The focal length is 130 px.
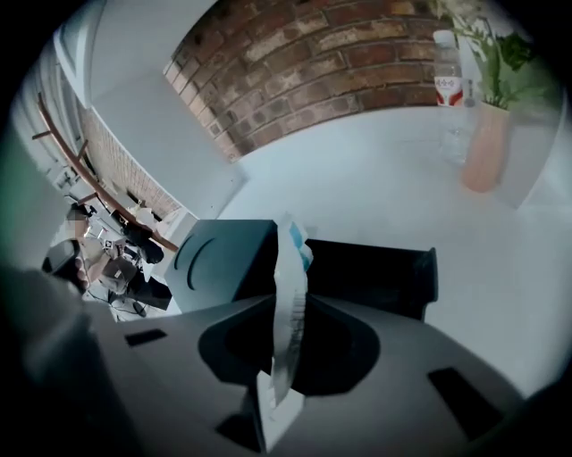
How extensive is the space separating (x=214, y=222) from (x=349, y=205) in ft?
0.761

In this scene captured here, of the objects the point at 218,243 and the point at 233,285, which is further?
the point at 218,243

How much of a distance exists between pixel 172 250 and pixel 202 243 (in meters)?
0.480

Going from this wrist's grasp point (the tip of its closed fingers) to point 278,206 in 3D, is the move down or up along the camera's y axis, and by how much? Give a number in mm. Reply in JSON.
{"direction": "up", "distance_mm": 99}

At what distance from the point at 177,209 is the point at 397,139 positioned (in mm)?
1585

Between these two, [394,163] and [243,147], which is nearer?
[394,163]

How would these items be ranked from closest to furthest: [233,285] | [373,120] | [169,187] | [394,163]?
[233,285] → [394,163] → [373,120] → [169,187]

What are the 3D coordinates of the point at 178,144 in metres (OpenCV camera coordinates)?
(-0.315, -0.236, 0.281)

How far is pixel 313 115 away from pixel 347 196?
285mm

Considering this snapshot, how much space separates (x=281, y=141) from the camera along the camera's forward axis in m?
0.341

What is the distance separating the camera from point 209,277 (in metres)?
0.143

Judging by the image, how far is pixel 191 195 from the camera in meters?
0.331

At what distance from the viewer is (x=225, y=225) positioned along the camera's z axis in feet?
0.652

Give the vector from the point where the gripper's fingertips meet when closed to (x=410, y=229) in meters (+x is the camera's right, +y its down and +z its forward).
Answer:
(0.165, -0.050, 0.036)

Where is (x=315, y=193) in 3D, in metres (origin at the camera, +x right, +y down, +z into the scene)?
(0.050, -0.068, 0.260)

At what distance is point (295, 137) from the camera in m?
0.320

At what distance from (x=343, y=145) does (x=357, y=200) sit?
0.151 meters

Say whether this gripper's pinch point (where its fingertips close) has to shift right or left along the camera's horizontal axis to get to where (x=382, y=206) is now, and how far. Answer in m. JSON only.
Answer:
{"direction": "right", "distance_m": 0.147}

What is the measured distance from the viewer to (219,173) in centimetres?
40.9

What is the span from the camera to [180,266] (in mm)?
193

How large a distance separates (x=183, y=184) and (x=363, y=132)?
469mm

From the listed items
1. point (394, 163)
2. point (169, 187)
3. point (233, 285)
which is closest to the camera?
point (233, 285)

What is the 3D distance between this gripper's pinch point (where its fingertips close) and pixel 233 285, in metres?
0.050

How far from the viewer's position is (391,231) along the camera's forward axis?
0.505 ft

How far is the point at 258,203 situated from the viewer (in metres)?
0.338

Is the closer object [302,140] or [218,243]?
[218,243]

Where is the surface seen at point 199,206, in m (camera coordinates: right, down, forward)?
(-0.266, -0.061, 0.353)
